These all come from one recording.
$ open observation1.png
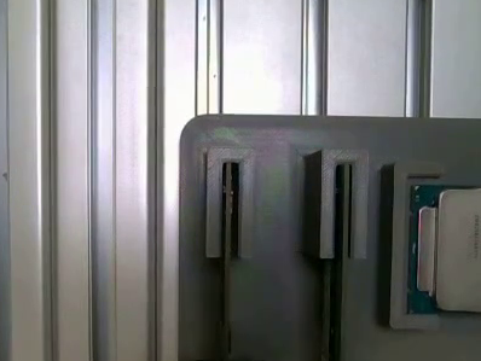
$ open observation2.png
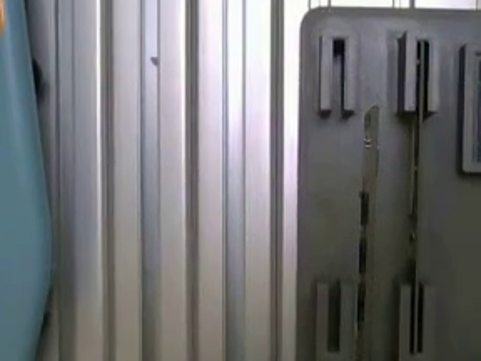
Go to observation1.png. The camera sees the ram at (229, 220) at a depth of fifteen centimetres.
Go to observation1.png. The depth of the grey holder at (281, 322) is seventeen centimetres.
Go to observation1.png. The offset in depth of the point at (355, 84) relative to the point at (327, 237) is four centimetres.
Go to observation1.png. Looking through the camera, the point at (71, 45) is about eighteen centimetres away.
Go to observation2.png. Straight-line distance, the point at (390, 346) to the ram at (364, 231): five centimetres.
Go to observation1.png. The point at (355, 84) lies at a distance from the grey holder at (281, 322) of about nine centimetres.
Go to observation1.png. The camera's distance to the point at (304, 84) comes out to nineteen centimetres.
